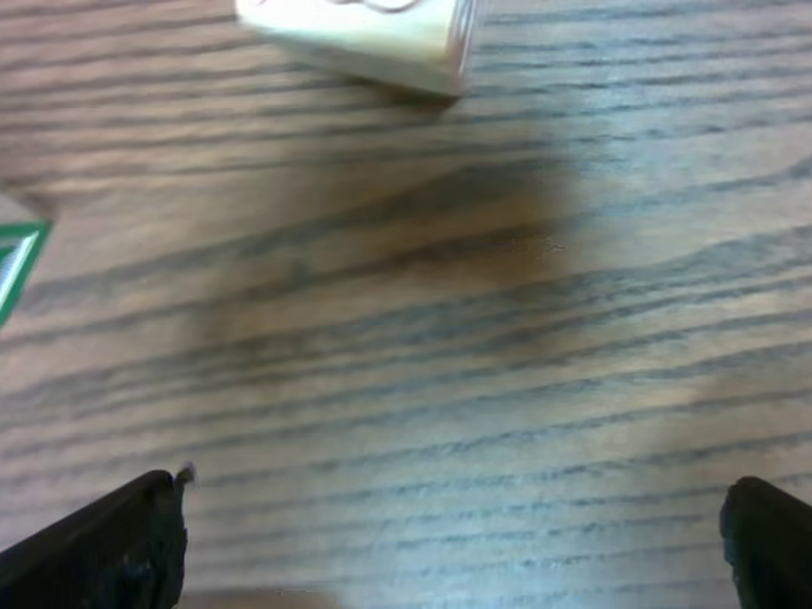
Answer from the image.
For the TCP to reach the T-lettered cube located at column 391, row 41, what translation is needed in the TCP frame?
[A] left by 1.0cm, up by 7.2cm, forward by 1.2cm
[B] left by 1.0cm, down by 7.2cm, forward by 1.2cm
[A] left by 1.0cm, up by 7.2cm, forward by 1.2cm
